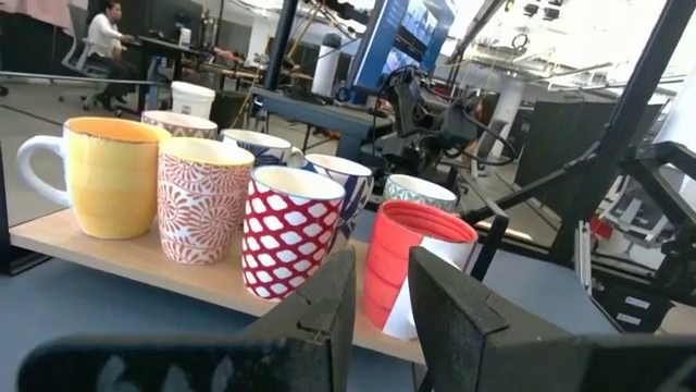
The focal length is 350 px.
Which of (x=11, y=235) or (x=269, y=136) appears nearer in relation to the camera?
(x=11, y=235)

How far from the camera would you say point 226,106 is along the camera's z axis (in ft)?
11.374

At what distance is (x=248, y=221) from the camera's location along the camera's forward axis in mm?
294

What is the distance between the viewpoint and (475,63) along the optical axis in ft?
12.398

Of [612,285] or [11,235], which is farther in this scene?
[612,285]

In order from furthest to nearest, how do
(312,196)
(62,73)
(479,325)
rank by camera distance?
(62,73), (312,196), (479,325)

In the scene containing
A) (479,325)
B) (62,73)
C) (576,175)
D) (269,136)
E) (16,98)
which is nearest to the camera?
(479,325)

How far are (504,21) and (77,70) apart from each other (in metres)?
4.129

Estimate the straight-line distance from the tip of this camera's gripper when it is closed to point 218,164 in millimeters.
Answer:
229

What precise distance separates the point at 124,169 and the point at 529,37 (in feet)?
13.671

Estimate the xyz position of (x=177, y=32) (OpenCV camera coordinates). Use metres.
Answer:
(-1.731, -1.671, 3.486)

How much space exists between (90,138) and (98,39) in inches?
145.67

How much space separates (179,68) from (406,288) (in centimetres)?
394.1

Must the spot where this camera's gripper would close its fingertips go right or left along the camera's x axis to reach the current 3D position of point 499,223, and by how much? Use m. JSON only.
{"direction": "right", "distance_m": 0.099}

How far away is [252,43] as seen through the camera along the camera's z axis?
381.0cm

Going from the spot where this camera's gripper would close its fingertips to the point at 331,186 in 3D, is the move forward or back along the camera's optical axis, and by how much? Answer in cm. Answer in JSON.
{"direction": "forward", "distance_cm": 21.5}

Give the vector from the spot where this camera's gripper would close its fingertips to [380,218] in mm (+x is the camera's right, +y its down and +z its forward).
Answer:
(14, -3, 185)

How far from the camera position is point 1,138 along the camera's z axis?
223.2cm

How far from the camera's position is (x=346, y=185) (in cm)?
37.8

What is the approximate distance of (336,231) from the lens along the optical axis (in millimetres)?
399

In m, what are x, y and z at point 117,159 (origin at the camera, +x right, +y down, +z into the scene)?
(-0.200, -0.034, 0.300)

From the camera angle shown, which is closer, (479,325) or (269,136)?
(479,325)

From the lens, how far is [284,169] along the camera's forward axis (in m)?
0.331

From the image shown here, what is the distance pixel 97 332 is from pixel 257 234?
0.152 m

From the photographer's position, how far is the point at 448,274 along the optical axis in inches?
3.30

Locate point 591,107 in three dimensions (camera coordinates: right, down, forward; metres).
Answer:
(2.481, -0.953, 3.604)

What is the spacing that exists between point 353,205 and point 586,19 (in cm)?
416.6
